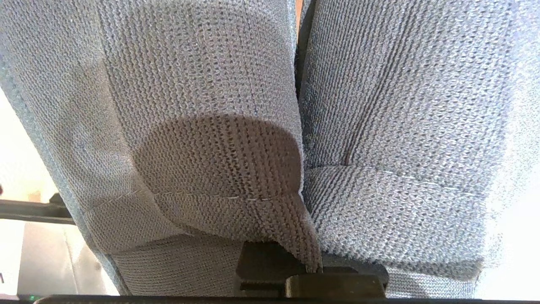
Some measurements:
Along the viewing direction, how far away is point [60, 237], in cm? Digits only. 31.8
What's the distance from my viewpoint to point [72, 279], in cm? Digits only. 31.8
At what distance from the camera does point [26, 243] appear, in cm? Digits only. 31.6
